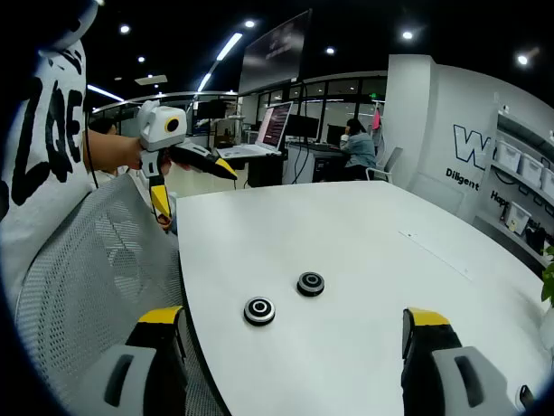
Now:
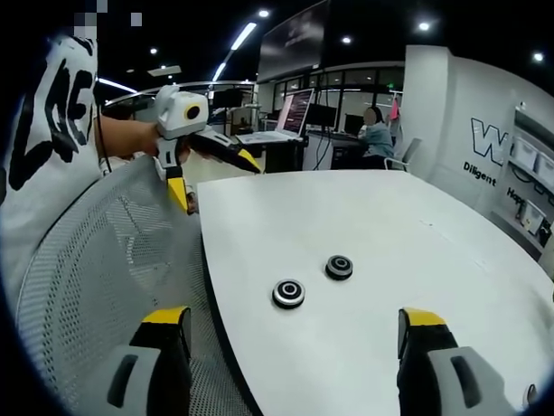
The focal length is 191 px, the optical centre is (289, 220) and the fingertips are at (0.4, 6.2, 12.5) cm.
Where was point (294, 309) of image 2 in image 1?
[265, 326]
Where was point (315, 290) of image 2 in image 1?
[286, 307]
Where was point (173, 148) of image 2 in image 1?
[156, 159]
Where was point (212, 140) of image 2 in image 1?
[191, 151]
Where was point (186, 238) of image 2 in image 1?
[166, 252]
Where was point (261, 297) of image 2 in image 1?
[234, 314]
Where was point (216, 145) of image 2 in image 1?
[195, 155]
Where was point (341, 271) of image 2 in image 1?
[312, 288]
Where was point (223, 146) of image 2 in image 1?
[202, 156]
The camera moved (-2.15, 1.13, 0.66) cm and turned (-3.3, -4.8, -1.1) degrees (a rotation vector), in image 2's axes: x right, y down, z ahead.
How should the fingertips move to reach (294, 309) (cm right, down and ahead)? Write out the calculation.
In image 1: (265, 326)
Lens distortion: too large to triangulate
Depth ≈ 23.4 cm
Right of the camera ≈ 0.7 cm
Down from the camera ≈ 11.9 cm
From the fingertips = (right, down, depth) - fingertips = (0.7, 11.9, 23.4) - (0.4, 6.2, 12.5) = (0.3, 5.7, 10.9) cm
Between the fingers? no
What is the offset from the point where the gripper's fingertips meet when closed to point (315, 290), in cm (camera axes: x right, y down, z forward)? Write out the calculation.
In image 1: (286, 307)
Lens distortion: too large to triangulate
Depth ≈ 26.4 cm
Right of the camera ≈ 3.9 cm
Down from the camera ≈ 10.3 cm
From the fingertips = (right, down, depth) - fingertips = (3.9, 10.3, 26.4) - (0.4, 6.2, 12.5) = (3.5, 4.1, 13.9) cm
Between the fingers? no
